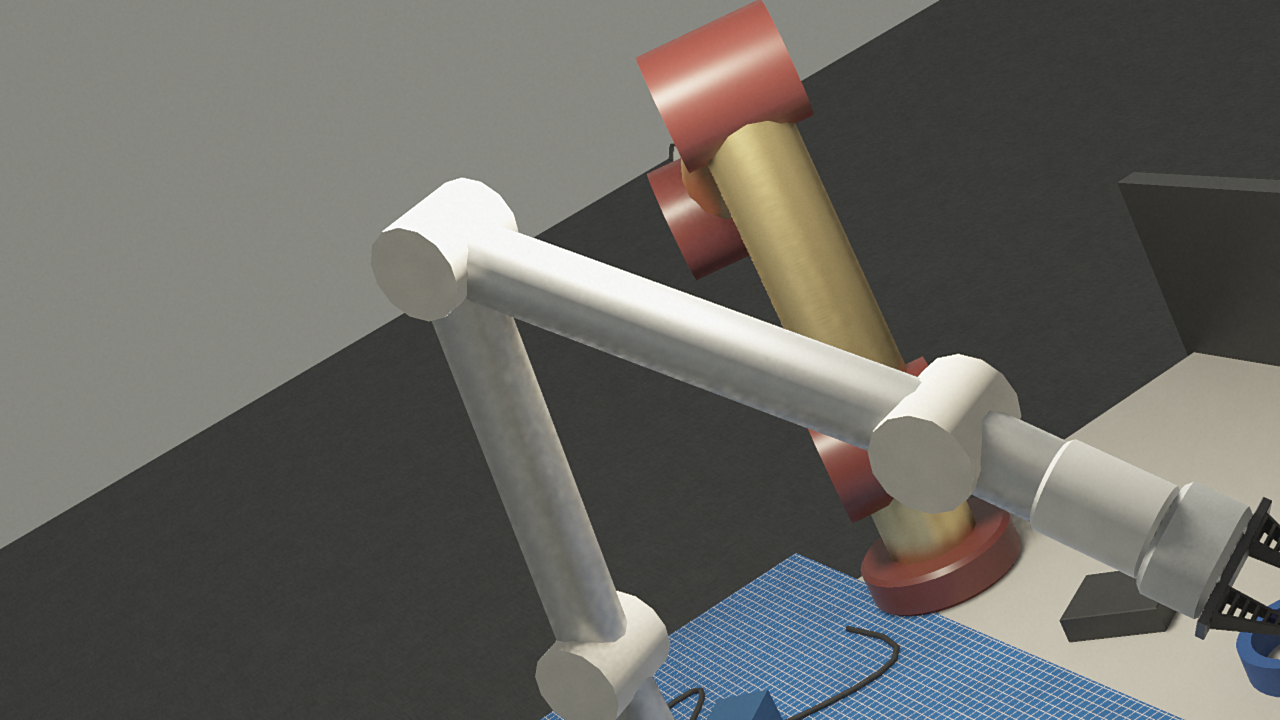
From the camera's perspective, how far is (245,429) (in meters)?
5.833

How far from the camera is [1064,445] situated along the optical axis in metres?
1.336

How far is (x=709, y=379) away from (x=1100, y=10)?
4.660 metres

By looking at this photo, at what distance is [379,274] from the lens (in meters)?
1.489

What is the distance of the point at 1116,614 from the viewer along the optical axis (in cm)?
167.3

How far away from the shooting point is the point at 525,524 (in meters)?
1.554

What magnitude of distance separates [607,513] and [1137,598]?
251.4cm

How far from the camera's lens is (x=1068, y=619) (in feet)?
5.567

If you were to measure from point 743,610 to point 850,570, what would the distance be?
1488mm

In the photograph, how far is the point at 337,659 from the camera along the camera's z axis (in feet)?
13.422

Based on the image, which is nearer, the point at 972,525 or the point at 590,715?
the point at 590,715

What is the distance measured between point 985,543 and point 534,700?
1818 millimetres

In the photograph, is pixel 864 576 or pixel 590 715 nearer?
pixel 590 715

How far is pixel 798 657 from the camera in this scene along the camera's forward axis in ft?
6.175

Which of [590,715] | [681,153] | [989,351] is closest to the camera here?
[590,715]

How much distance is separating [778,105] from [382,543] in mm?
2912

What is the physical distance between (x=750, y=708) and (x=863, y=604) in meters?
0.217

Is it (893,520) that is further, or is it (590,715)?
(893,520)

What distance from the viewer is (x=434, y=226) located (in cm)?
146.1

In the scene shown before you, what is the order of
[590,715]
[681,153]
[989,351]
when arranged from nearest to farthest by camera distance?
[590,715] < [681,153] < [989,351]

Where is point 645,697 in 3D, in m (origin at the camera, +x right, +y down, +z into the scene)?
(0.004, 0.238, 1.612)

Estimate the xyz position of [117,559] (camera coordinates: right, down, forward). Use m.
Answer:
(-1.207, 0.461, 5.282)

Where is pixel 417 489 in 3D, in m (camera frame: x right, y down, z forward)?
(-0.464, 0.270, 4.769)
